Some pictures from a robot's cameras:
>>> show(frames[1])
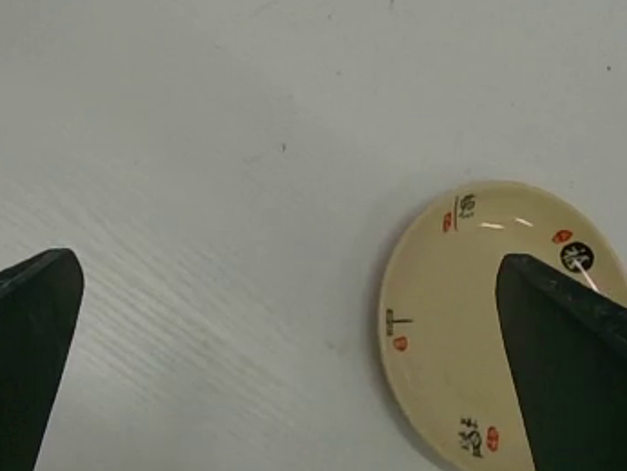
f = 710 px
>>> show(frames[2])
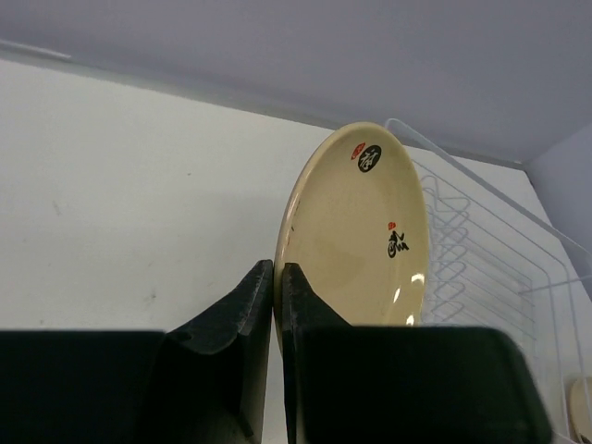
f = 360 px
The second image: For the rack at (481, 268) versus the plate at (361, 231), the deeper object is the rack.
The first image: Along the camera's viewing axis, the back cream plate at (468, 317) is 36.8 cm out.
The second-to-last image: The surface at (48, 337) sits 13.4 cm from the camera.
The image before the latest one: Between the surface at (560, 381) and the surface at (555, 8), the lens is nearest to the surface at (560, 381).
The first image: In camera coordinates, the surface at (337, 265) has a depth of 35.4 cm.
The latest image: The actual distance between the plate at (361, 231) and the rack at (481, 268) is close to 48.7 cm.
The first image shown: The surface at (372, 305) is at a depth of 35.6 cm.
